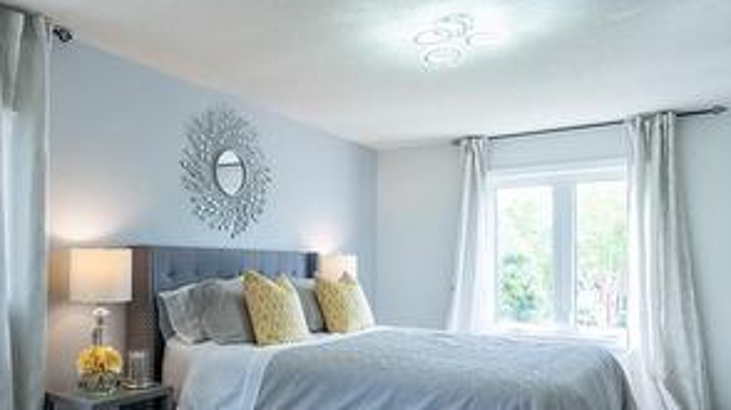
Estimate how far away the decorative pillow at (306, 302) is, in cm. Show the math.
Opposite edges: (300, 277), (321, 332)
Physical size ≈ 40.6 cm
Size in the image = √((321 − 300)² + (332 − 277)²) = 59 px
Focal length ≈ 570 px
Distance from the camera = focal length × physical size / size in the image = 570 × 40.6 / 59 = 392.2 cm
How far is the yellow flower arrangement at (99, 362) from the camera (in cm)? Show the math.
Opposite edges: (76, 361), (122, 359)
Physical size ≈ 22.8 cm
Size in the image = √((122 − 76)² + (361 − 359)²) = 46 px
Distance from the camera = focal length × physical size / size in the image = 570 × 22.8 / 46 = 282.5 cm
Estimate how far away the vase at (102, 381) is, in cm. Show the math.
Opposite edges: (78, 382), (122, 382)
Physical size ≈ 21.8 cm
Size in the image = 122 − 78 = 44 px
Distance from the camera = focal length × physical size / size in the image = 570 × 21.8 / 44 = 282.4 cm
